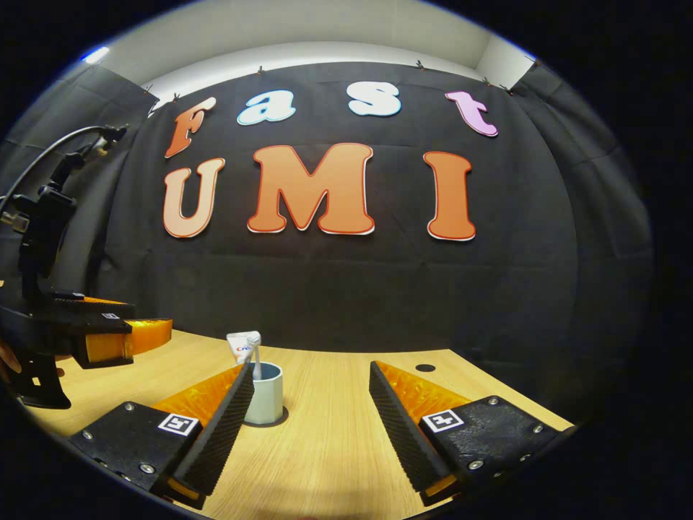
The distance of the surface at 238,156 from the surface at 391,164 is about 19.3 inches.
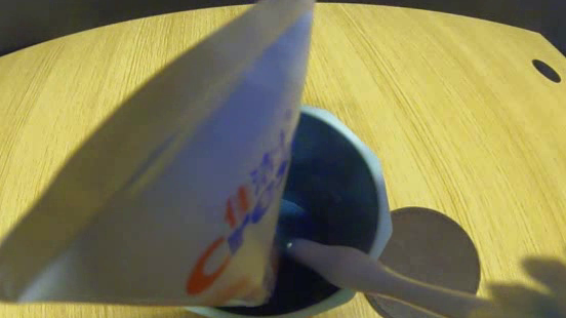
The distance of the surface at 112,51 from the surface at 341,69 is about 10.9 inches.
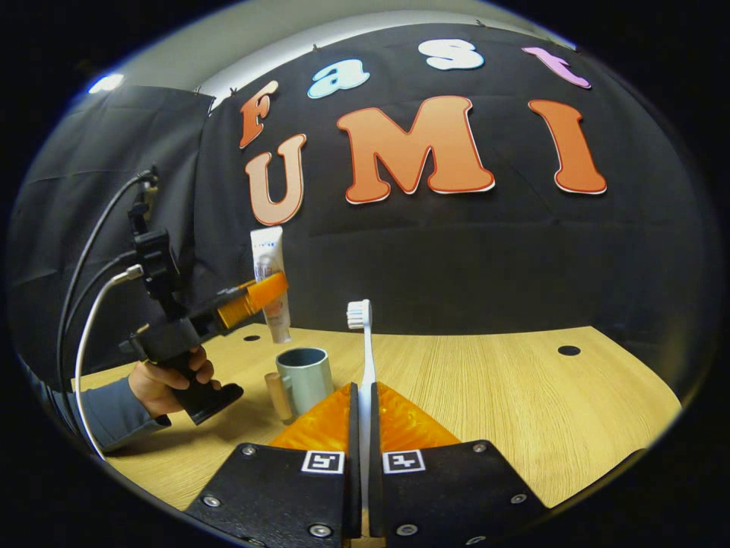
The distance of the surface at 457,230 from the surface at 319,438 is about 20.0 inches.
